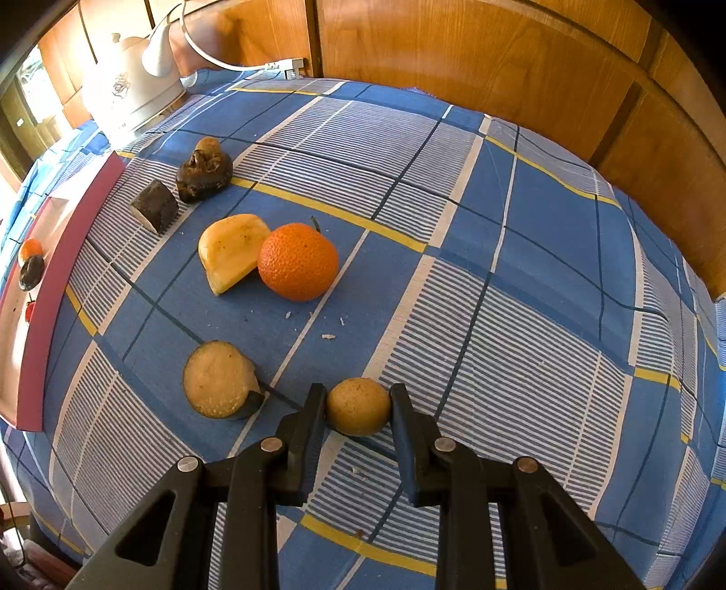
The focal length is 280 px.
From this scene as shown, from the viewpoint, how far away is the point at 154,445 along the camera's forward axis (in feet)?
0.363

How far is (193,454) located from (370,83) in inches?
16.51

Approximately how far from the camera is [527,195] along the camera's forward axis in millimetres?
175

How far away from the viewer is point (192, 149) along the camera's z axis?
0.200m

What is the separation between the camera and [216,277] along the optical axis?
0.421 ft

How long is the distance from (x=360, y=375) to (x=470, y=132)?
0.770 feet

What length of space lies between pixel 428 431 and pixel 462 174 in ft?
0.602

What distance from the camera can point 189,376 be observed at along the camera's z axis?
10.5cm

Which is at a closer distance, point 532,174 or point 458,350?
point 458,350

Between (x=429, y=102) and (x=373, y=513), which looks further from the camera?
(x=429, y=102)

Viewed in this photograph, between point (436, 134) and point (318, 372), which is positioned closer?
point (318, 372)

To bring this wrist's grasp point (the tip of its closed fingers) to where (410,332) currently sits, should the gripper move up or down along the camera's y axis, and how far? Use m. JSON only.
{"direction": "up", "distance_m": 0.029}

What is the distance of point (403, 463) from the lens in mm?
78

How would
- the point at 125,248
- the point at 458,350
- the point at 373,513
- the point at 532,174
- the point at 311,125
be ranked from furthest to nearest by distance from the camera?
1. the point at 311,125
2. the point at 532,174
3. the point at 125,248
4. the point at 458,350
5. the point at 373,513

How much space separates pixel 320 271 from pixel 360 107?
20.8 cm

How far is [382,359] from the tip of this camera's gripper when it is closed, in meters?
0.020

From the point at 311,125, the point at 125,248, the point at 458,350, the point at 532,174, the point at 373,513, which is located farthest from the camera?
the point at 311,125

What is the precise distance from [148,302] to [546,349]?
0.245 meters

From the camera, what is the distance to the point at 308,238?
0.120m

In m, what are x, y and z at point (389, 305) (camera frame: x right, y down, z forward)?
(0.016, -0.006, 0.143)

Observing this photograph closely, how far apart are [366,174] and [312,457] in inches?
6.97

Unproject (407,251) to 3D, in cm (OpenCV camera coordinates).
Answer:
(2.9, -3.8, 15.5)

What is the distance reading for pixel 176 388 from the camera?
125mm

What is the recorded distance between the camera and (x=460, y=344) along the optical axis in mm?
134

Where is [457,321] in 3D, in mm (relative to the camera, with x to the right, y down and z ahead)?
(52, 2, 139)

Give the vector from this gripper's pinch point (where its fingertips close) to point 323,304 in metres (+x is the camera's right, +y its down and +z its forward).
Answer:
(-0.018, -0.043, 0.014)

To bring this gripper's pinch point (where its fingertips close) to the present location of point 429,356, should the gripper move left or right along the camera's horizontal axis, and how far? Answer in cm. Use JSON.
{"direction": "right", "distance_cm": 3.4}
